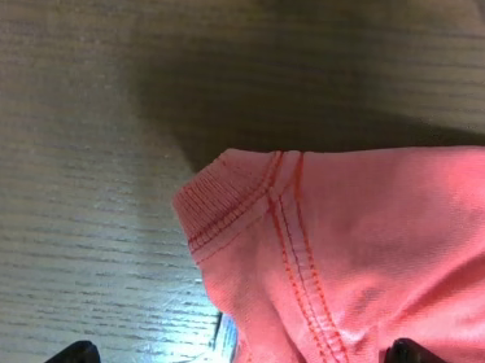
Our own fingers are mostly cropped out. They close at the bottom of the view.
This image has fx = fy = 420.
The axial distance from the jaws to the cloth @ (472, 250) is 5 cm.
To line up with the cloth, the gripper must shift right.
